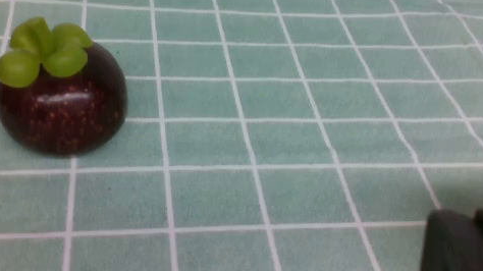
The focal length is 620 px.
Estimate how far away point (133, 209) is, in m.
0.317
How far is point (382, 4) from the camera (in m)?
0.514
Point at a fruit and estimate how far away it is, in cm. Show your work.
Location: (61, 85)
Endpoints: (61, 24), (61, 154)
Apparent size = 154 - 24 = 130 px
Actual size ≈ 6.9 cm
Depth = focal length × actual size / apparent size = 620 × 6.9 / 130 = 32.9 cm
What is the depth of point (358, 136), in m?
0.383
